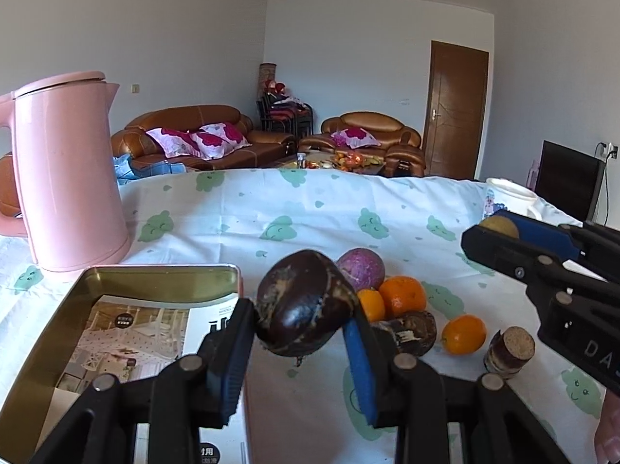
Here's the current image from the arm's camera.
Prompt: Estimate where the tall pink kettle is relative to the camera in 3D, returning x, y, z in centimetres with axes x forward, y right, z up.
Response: (25.8, -24.8, 1.0)

